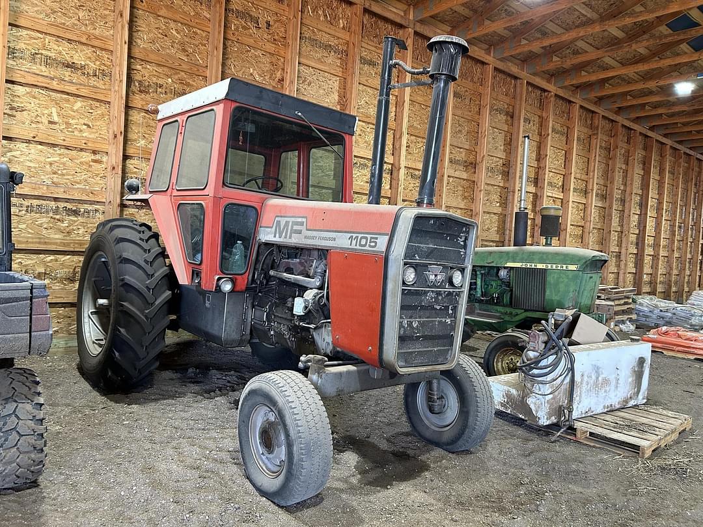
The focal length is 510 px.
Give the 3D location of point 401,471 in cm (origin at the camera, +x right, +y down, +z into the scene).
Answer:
(29, 119, 290)

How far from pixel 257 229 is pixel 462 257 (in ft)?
4.87

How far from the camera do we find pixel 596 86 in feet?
35.1

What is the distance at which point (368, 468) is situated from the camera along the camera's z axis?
9.55 feet

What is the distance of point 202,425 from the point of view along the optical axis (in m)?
3.36

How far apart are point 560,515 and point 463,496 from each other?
0.47 metres

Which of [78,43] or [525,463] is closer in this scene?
[525,463]

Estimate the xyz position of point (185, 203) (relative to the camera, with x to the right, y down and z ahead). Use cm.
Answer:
(-122, -44, 373)

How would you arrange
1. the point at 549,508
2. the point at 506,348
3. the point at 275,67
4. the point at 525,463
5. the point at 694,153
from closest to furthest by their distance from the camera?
1. the point at 549,508
2. the point at 525,463
3. the point at 506,348
4. the point at 275,67
5. the point at 694,153

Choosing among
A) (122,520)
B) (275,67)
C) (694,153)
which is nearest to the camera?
(122,520)

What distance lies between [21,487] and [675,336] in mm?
7806

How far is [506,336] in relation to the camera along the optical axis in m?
4.88

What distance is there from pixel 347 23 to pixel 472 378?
567cm

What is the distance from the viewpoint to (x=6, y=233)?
3141 mm

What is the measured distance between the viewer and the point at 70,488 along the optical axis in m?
2.44

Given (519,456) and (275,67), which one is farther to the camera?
(275,67)

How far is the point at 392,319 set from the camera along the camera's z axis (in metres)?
2.57

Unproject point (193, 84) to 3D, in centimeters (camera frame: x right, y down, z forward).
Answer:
(-180, -204, 580)

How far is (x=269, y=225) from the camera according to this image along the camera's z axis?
135 inches

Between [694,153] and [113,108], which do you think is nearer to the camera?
[113,108]

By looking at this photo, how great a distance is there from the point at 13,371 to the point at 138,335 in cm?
116

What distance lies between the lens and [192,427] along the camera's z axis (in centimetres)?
331

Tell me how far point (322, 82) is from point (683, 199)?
13028mm
